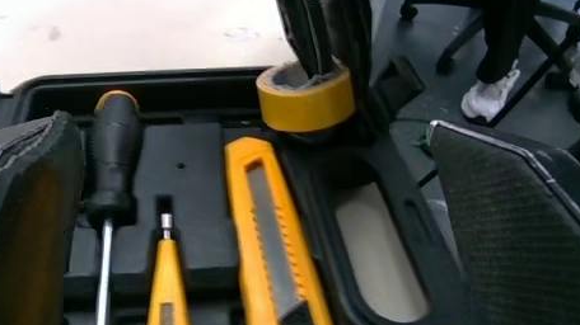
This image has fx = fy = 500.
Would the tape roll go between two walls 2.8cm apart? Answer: No.
